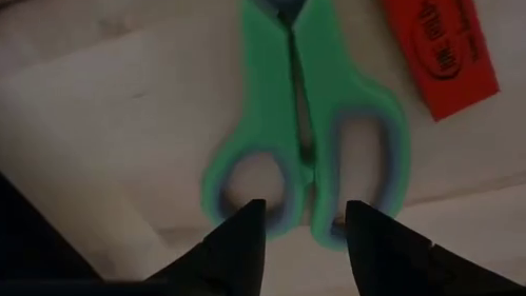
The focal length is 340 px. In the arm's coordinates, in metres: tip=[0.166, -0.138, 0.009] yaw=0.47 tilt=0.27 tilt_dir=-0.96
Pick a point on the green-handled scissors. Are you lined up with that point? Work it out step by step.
Green-handled scissors: pixel (297, 123)
Spot straight below the gripper: (303, 171)
Gap right in the picture ≈ -0.003 m
Gap up in the picture ≈ 0.021 m
Picture right, in the arm's axes = (cos(yaw), sin(yaw)) = (cos(0.47), sin(0.47)) = (0.892, 0.453)
Picture up, in the arm's axes = (-sin(yaw), cos(yaw)) = (-0.453, 0.892)
Move = gap right × picture right + gap up × picture up = -0.003 × (0.892, 0.453) + 0.021 × (-0.453, 0.892) = (-0.012, 0.017) m
New position = tip + move = (0.166, -0.138) + (-0.012, 0.017) = (0.154, -0.121) m
Distance to move = √((-0.012)² + 0.017²) = 0.021 m
Lined up (within 0.02 m)? 0.021 ≥ 0.02, so no
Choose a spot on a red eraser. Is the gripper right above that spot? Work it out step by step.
Red eraser: pixel (434, 34)
Spot straight below the gripper: (303, 171)
Gap right in the picture ≈ 0.036 m
Gap up in the picture ≈ 0.051 m
Picture right, in the arm's axes = (cos(yaw), sin(yaw)) = (cos(0.47), sin(0.47)) = (0.892, 0.453)
Picture up, in the arm's axes = (-sin(yaw), cos(yaw)) = (-0.453, 0.892)
Move = gap right × picture right + gap up × picture up = 0.036 × (0.892, 0.453) + 0.051 × (-0.453, 0.892) = (0.009, 0.062) m
New position = tip + move = (0.166, -0.138) + (0.009, 0.062) = (0.175, -0.076) m
Distance to move = √(0.009² + 0.062²) = 0.063 m
Lined up (within 0.02 m)? 0.063 ≥ 0.02, so no
